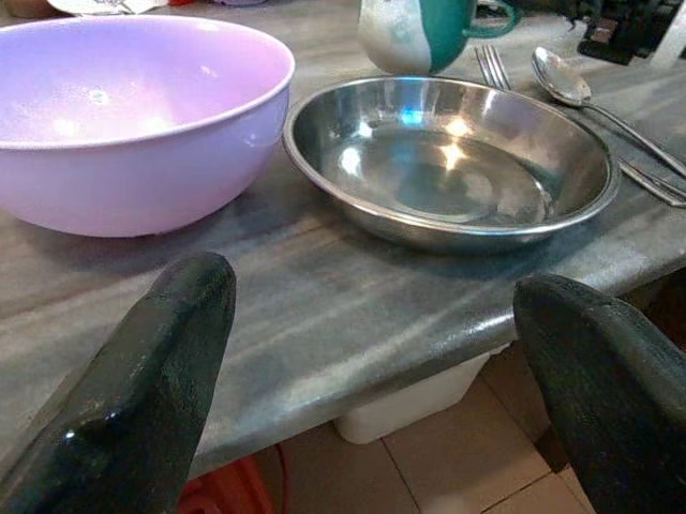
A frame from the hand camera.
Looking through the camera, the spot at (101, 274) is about 17 cm away.
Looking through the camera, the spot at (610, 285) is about 19 cm away.
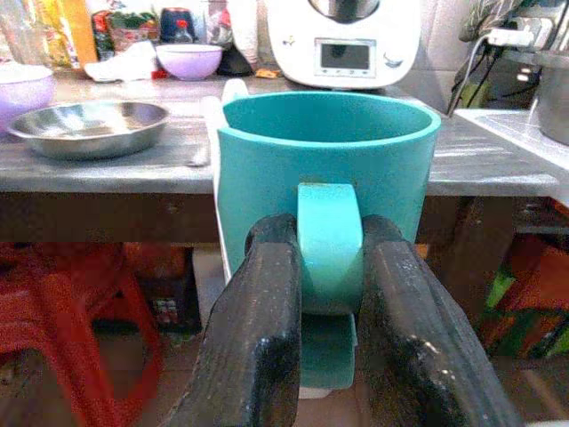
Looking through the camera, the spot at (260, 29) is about 87 cm away.
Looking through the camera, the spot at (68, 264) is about 62 cm away.
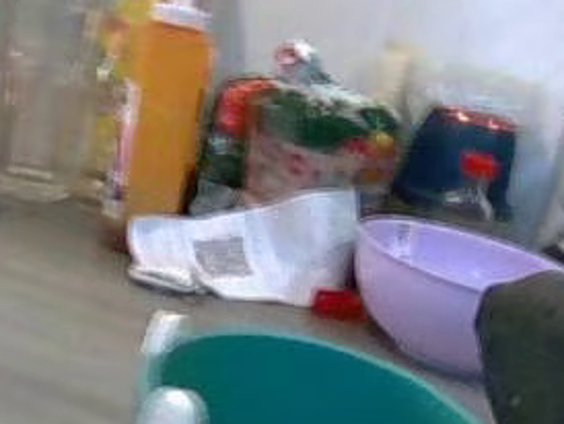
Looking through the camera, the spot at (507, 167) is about 61 cm away.
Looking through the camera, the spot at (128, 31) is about 68 cm away.
